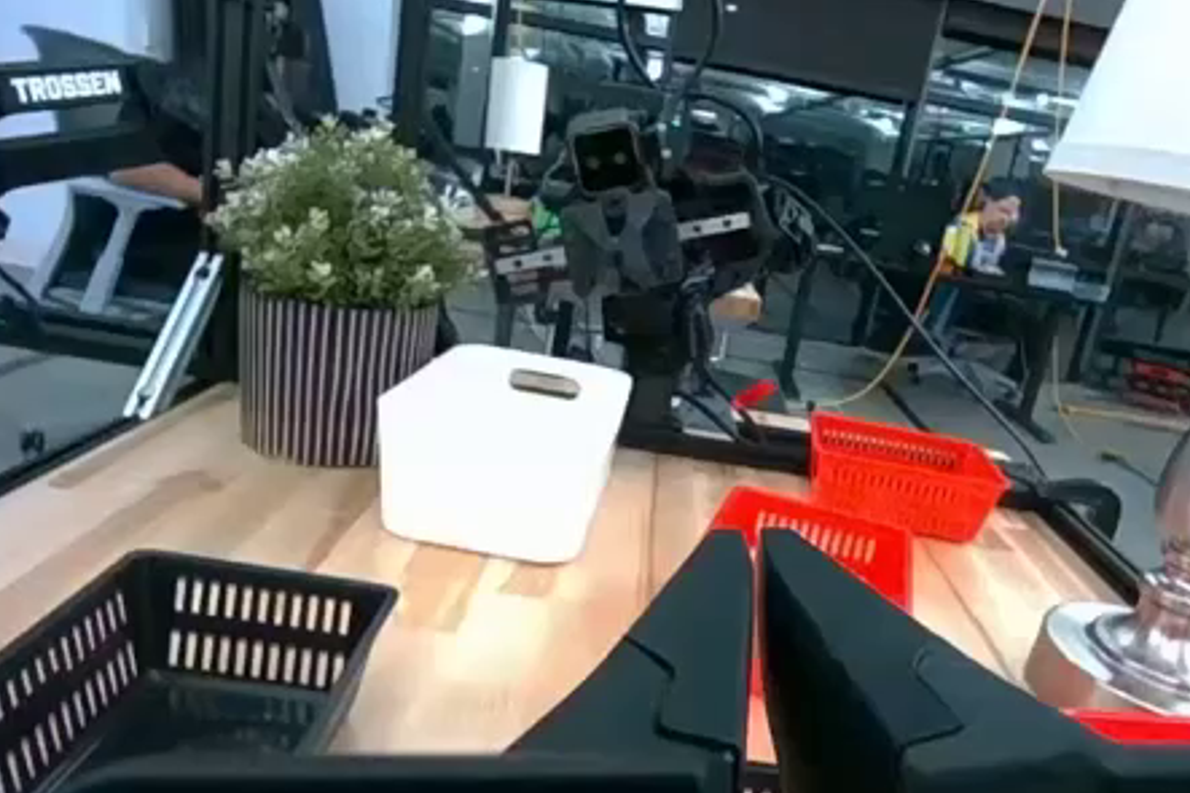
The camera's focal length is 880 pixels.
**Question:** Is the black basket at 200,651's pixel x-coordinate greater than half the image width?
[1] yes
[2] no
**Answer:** 2

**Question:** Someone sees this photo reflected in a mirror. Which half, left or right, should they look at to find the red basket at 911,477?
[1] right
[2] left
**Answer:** 2

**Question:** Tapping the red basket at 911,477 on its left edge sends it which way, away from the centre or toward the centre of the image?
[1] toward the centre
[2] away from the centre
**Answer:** 2

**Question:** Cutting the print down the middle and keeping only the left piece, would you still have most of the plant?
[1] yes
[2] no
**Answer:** 1

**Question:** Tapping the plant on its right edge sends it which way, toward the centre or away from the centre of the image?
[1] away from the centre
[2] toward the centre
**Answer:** 1

